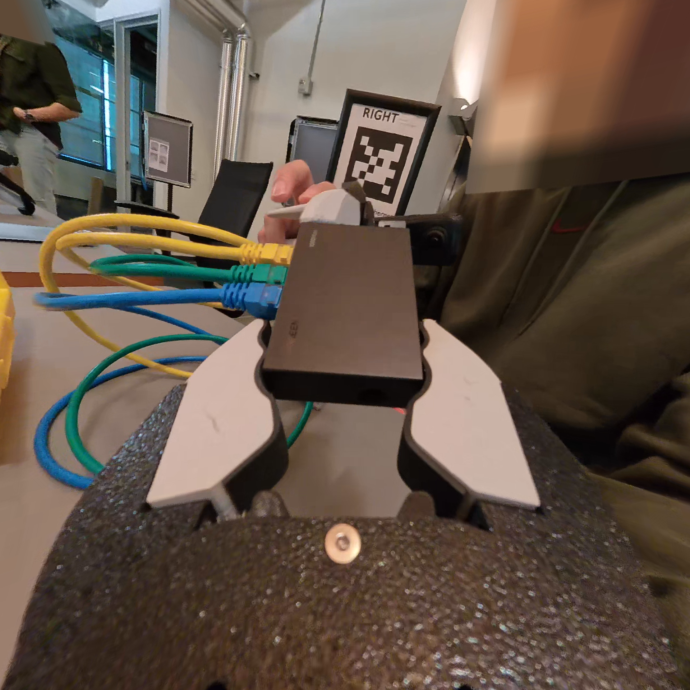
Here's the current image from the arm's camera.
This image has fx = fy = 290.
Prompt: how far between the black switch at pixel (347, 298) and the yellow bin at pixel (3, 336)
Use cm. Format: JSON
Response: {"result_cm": 28.6}

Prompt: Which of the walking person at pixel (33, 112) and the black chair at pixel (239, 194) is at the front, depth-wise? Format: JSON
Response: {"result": "black chair"}

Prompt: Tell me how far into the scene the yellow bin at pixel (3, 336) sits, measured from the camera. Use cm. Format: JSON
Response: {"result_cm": 22.3}

